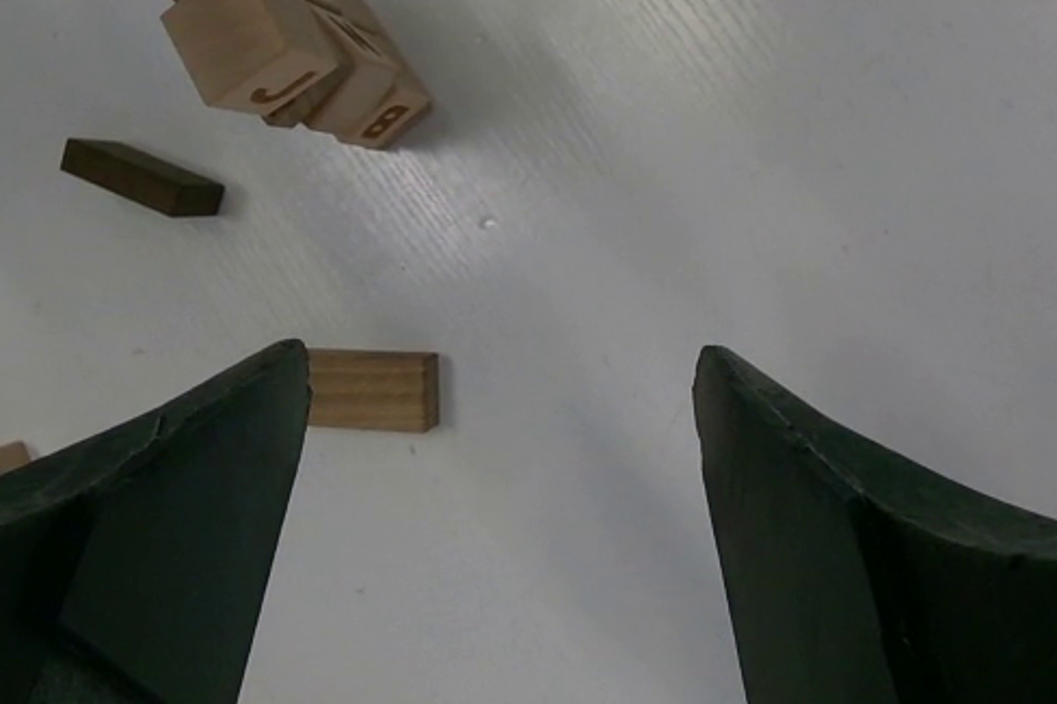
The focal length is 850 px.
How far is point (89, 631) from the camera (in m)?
0.077
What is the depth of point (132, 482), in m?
0.086
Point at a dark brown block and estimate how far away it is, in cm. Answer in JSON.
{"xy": [119, 169], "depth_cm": 34.6}
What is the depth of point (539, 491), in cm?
33.9
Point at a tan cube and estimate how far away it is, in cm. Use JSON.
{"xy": [256, 50], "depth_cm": 22.5}
